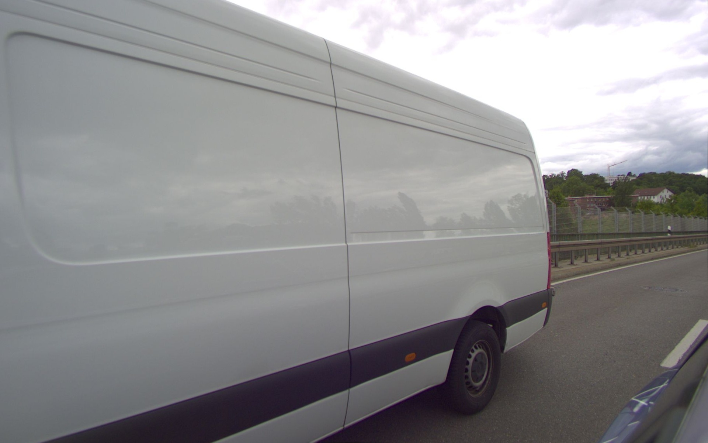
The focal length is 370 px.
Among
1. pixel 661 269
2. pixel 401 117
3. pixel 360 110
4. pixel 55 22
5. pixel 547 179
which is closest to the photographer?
pixel 55 22

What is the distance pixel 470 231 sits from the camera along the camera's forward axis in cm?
288

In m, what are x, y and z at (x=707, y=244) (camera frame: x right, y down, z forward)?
(25.50, 1.85, 26.06)

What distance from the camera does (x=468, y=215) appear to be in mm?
2905

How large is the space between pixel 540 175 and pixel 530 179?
0.85 ft

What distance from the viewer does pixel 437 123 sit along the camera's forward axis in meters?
2.77

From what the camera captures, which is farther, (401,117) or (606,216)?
(606,216)

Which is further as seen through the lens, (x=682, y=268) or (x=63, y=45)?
(x=682, y=268)

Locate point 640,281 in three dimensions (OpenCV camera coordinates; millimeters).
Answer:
(7509, 1600, 9445)

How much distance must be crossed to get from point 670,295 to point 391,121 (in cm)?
848

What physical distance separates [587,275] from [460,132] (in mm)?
9960

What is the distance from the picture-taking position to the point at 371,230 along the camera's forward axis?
2.22 meters

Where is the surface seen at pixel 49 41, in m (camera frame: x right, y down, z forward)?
(-1.06, -0.60, 1.30)

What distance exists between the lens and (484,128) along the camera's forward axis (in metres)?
3.27

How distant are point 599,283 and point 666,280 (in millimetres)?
2262

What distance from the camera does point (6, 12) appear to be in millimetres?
1258

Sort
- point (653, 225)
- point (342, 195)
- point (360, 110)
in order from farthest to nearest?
point (653, 225)
point (360, 110)
point (342, 195)

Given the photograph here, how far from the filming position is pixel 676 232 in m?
24.9

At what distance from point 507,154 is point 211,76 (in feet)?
9.11

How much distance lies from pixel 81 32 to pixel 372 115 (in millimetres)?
1505

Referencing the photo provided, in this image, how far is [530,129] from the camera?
12.9 ft

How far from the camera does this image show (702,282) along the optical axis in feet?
31.6

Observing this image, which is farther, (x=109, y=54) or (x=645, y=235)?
(x=645, y=235)
